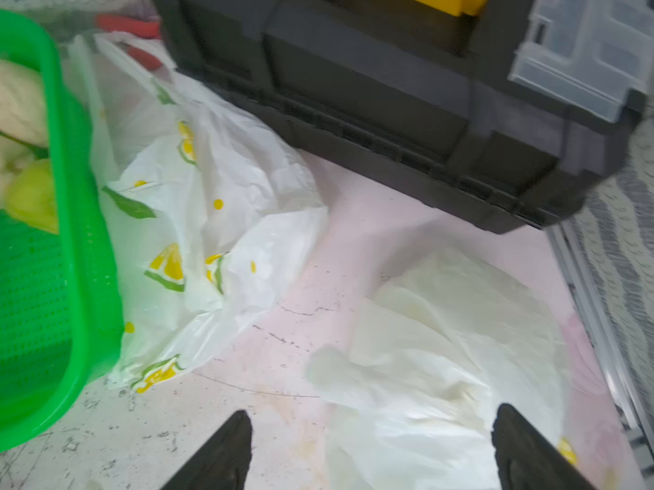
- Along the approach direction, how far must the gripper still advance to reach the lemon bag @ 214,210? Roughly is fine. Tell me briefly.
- Approx. 24 cm.
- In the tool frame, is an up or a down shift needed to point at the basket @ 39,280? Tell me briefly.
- It's down in the gripper's frame.
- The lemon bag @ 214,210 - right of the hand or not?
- No
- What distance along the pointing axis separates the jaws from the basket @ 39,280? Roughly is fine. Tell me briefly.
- 22 cm or so.
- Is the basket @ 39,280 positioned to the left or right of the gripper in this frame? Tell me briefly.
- Left.
